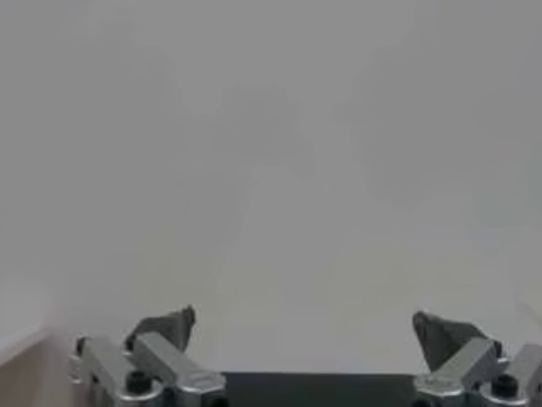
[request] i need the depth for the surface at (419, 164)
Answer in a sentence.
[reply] Seen from the camera, the surface at (419, 164) lies at a depth of 68.3 centimeters.
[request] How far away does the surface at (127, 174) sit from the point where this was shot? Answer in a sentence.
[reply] The surface at (127, 174) has a depth from the camera of 75.7 centimeters.
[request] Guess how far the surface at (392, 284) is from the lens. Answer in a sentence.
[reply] Judging by eye, the surface at (392, 284) is 70.1 centimeters from the camera.
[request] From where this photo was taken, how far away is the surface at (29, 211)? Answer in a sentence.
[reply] The range from the camera to the surface at (29, 211) is 79.1 centimeters.
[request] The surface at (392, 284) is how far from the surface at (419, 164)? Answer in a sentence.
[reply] The distance separating the surface at (419, 164) and the surface at (392, 284) is roughly 15.4 centimeters.
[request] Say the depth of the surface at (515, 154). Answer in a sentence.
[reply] Judging by eye, the surface at (515, 154) is 66.1 centimeters from the camera.
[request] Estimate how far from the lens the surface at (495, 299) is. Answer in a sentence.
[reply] In camera coordinates, the surface at (495, 299) has a depth of 67.9 centimeters.
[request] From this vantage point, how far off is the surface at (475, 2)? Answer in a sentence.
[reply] From the viewpoint of this photo, the surface at (475, 2) is 65.5 centimeters away.
